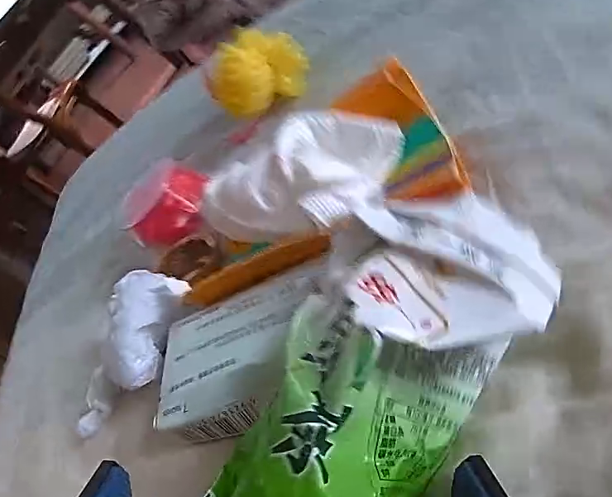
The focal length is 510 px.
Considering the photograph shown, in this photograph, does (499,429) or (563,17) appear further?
(563,17)

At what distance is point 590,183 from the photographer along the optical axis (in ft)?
0.426

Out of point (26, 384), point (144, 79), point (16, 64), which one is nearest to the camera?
point (26, 384)

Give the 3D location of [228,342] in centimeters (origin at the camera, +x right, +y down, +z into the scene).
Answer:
(-2.5, 3.0, 16.0)

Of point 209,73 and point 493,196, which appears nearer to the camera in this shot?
point 493,196

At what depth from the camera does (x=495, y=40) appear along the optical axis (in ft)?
0.606

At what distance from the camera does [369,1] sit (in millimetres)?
259

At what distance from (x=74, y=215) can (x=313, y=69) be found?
23.2 cm

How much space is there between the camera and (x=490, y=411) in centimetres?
11.6

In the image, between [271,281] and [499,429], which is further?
[271,281]

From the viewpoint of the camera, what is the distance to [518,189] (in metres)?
0.144

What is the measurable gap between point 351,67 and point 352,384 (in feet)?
0.580

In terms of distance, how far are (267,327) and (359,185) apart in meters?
0.050

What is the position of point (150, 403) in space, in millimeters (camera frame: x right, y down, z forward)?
(-64, 63, 197)

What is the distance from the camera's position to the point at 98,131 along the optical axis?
2.269 m

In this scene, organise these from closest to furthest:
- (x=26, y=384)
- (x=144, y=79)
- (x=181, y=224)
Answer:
(x=181, y=224)
(x=26, y=384)
(x=144, y=79)

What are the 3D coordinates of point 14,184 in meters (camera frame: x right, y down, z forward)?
(-0.810, -0.208, 1.266)

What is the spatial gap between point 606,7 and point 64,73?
3.492 metres

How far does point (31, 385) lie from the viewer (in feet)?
0.944

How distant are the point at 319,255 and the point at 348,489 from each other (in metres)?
0.077

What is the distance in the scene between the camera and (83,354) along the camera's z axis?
256 millimetres

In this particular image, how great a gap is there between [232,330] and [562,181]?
0.112 meters

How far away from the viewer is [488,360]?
4.36 inches
